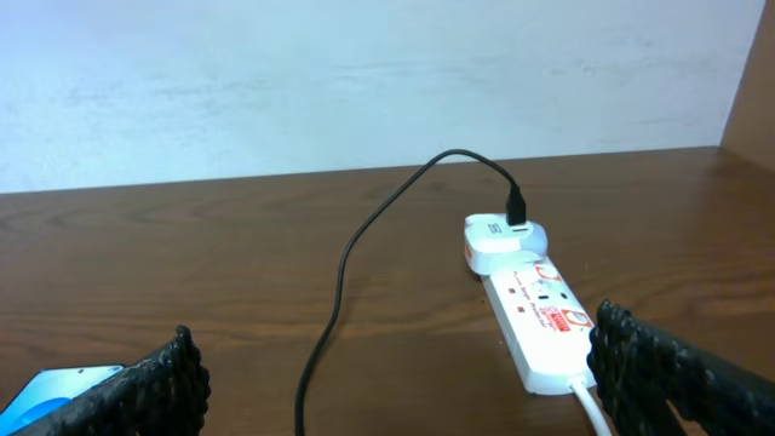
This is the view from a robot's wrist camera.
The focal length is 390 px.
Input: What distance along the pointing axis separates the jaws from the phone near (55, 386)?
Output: 14 centimetres
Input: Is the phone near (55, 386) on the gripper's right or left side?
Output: Left
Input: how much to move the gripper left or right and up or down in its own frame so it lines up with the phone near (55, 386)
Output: Left 25 centimetres and down 17 centimetres
